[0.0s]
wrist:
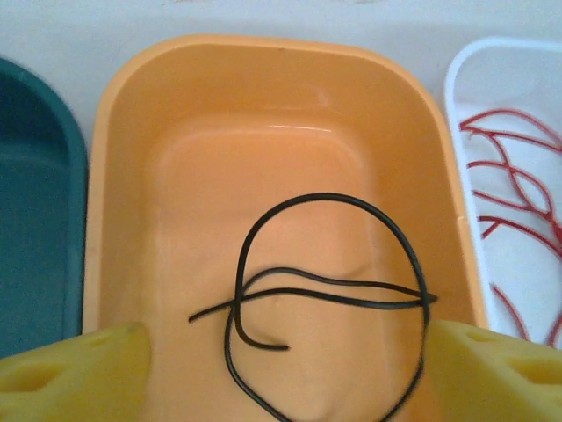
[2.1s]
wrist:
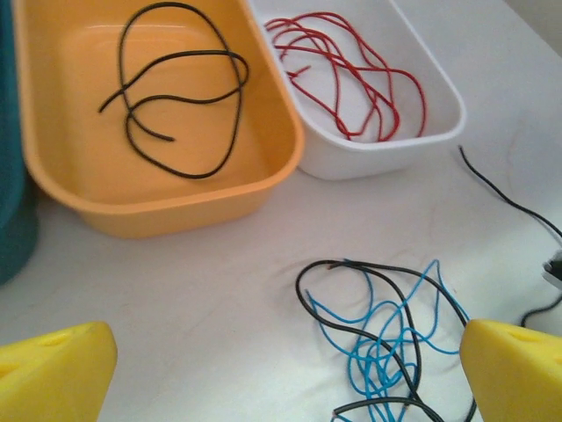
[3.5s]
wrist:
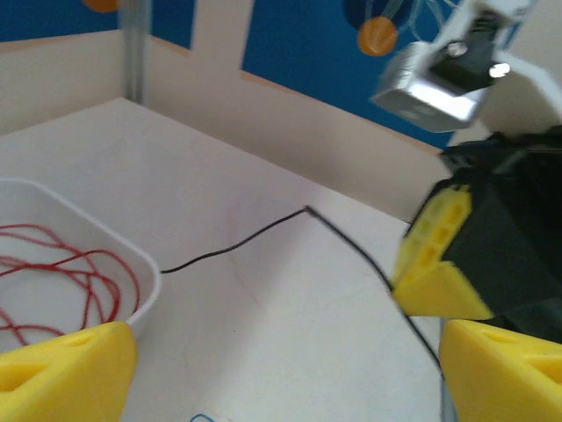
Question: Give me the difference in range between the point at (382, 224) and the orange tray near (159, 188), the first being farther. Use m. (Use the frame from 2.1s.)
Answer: 0.039 metres

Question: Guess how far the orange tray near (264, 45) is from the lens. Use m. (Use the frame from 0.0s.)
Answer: 0.162 metres

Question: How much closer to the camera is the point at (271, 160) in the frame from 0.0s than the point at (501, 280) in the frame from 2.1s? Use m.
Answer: 0.085 metres

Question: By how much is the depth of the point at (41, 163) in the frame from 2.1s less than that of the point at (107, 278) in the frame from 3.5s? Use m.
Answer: 0.193 metres

